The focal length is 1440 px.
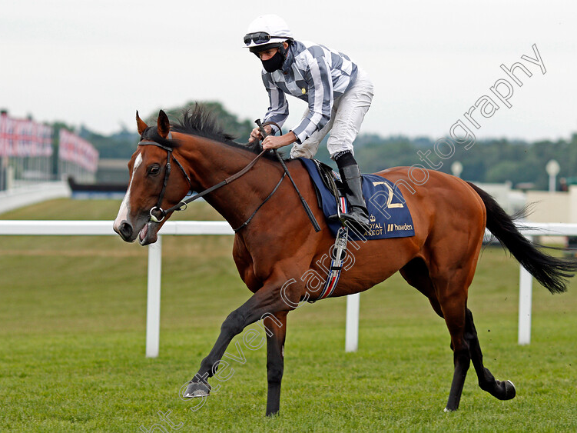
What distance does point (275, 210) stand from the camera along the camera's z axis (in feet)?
26.3

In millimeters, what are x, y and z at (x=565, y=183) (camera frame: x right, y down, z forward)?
(11297, -1349, 58623)

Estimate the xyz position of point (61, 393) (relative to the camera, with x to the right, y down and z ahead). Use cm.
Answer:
(-152, 118, 962)

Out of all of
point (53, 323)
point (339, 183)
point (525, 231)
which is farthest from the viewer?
point (53, 323)

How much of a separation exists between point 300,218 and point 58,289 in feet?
59.2

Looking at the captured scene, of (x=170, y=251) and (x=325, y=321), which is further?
(x=170, y=251)

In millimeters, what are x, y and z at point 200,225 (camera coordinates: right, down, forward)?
(-781, 82, 12807)

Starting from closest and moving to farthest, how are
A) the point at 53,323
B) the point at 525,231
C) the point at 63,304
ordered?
the point at 525,231
the point at 53,323
the point at 63,304

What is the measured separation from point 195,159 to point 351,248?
4.05 feet

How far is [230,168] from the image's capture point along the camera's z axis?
8017mm

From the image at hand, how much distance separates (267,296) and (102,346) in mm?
6350

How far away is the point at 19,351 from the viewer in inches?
517

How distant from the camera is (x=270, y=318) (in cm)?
822

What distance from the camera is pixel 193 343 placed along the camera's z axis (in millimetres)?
14081

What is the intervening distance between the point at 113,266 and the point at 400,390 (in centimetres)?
2397

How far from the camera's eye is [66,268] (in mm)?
33015

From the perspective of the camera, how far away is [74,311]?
2024 cm

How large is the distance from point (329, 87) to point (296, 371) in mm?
3584

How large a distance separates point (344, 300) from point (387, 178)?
14.9m

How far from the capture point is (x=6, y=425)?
7.96 meters

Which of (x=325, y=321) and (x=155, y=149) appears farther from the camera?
(x=325, y=321)

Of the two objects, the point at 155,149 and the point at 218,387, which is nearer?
the point at 155,149

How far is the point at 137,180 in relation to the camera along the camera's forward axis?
24.0ft
